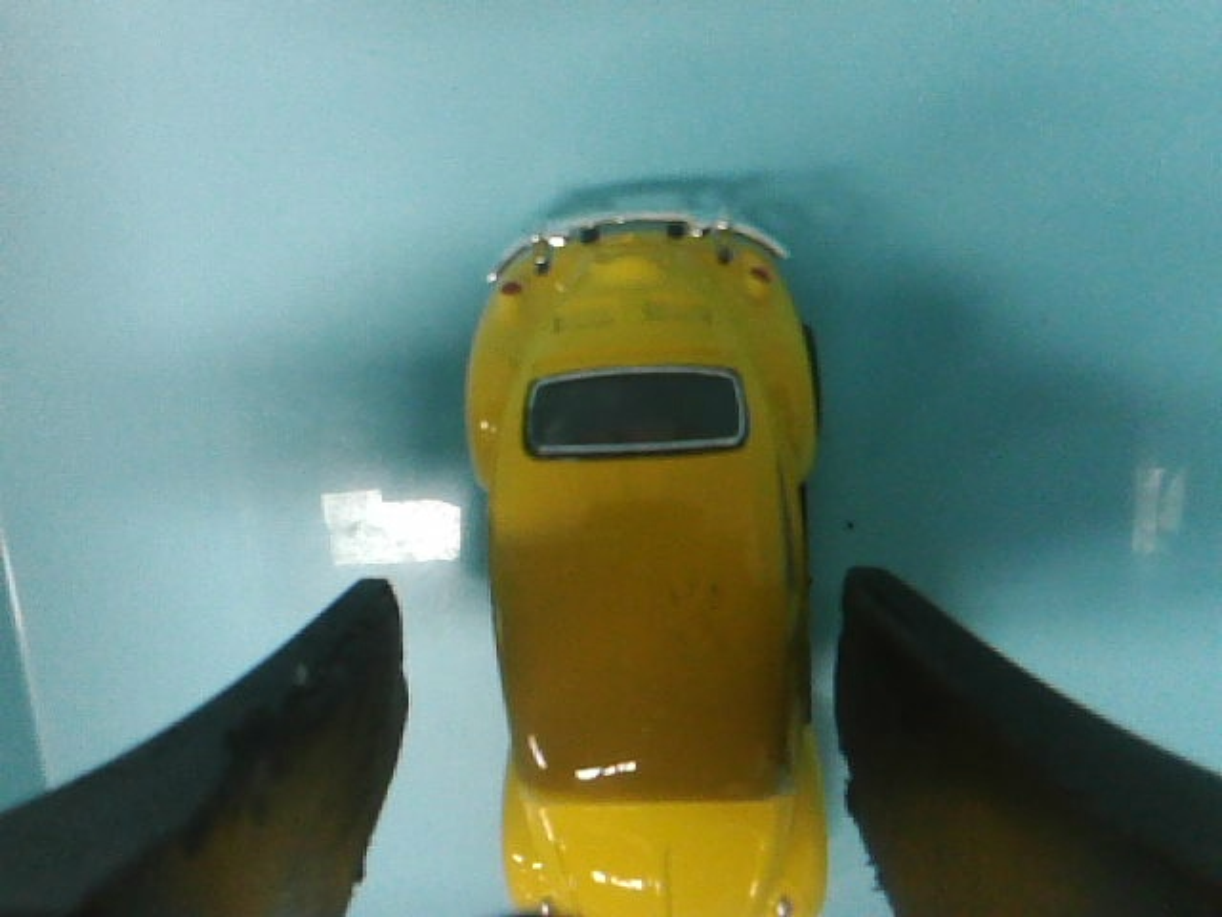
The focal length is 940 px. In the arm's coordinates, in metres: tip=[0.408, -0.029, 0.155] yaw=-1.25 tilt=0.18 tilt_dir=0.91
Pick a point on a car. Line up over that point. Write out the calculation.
Car: at (642, 373)
Spot straight below the gripper: (608, 688)
Offset right in the image: about 0.002 m
Offset up in the image: about 0.039 m
Image right, in the arm's axes = (cos(yaw), sin(yaw)) = (cos(-1.25), sin(-1.25)) = (0.315, -0.949)
Image up, in the arm's axes = (-sin(yaw), cos(yaw)) = (0.949, 0.315)
Move = offset right * image right + offset up * image up = 0.002 * (0.315, -0.949) + 0.039 * (0.949, 0.315) = (0.038, 0.010) m
New position = tip + move = (0.408, -0.029) + (0.038, 0.010) = (0.446, -0.019) m
Distance to move = sqrt(0.038^2 + 0.010^2) = 0.039 m
Already lined up (within 0.02 m)? 0.039 >= 0.02, so no
